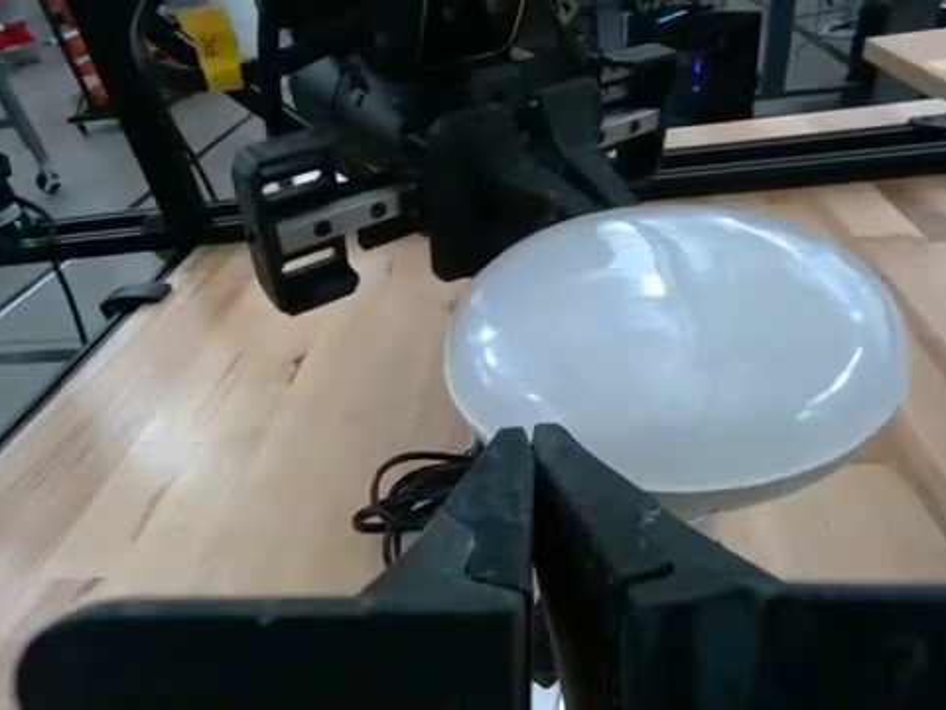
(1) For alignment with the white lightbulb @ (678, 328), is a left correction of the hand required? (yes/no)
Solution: No
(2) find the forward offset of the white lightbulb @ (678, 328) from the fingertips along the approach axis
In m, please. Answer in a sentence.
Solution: The approach depth from the fingertips to the white lightbulb @ (678, 328) is about 0.04 m.
